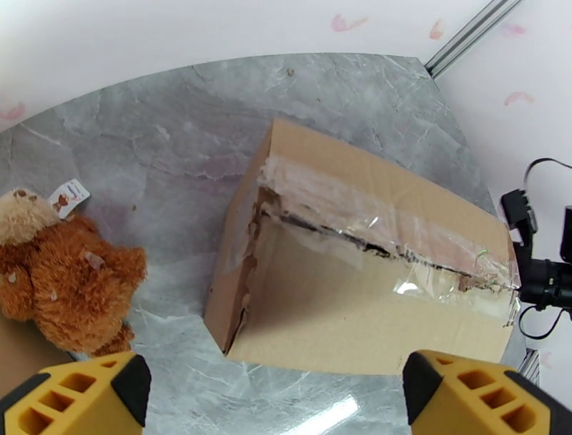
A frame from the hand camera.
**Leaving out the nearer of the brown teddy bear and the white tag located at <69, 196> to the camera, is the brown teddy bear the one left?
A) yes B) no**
B

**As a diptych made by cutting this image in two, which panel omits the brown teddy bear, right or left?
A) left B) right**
B

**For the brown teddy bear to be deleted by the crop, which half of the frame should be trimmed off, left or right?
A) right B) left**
B

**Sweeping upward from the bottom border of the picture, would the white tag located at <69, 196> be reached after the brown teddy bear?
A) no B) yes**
B

